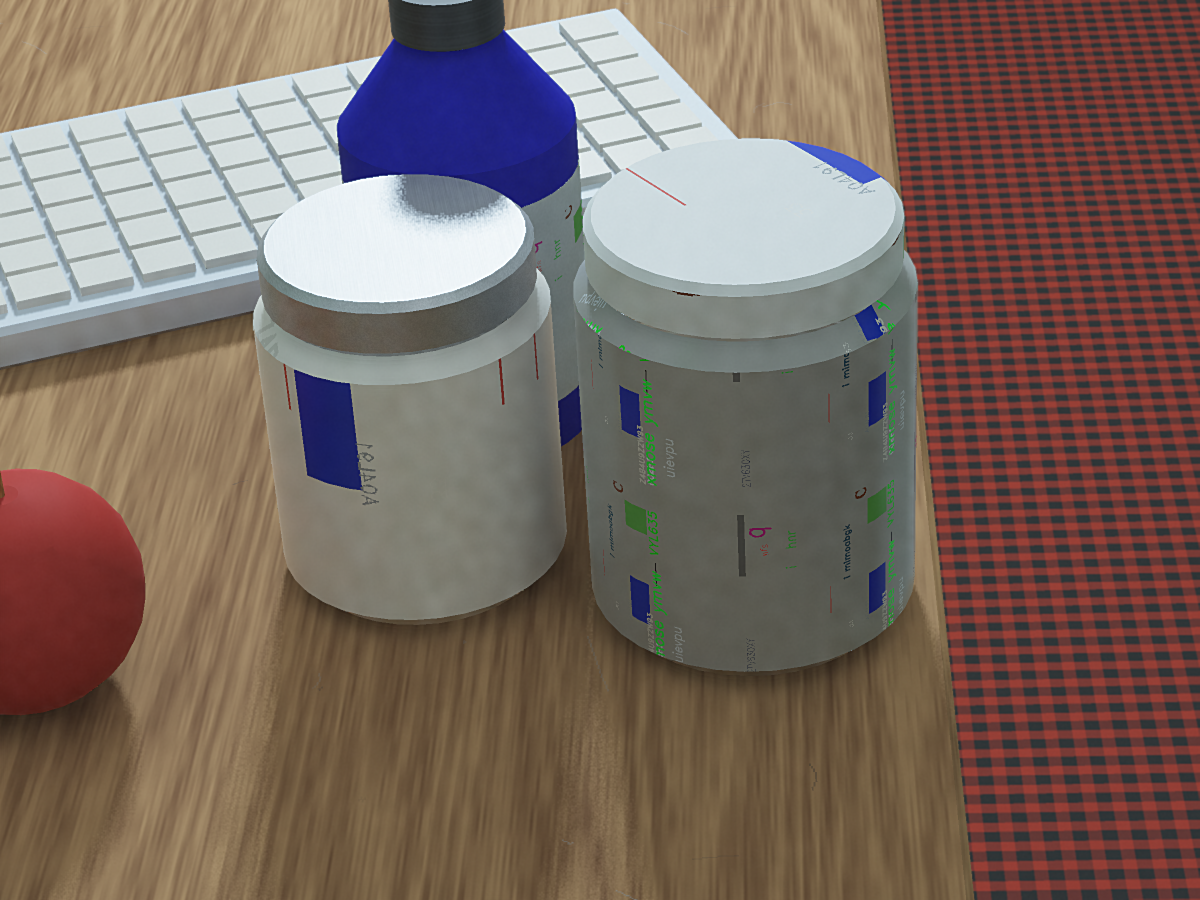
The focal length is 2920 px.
Compute the depth of the jar at (748, 404) in camera coordinates.
A: 66.9 cm
B: 36.2 cm
C: 123.7 cm
D: 19.6 cm

A

Find the distance between the spot at (733, 184) and the camera.
A: 69.8 cm
B: 47.5 cm

A

Give me the depth of the spot at (993, 872).
A: 272.0 cm
B: 179.4 cm

B

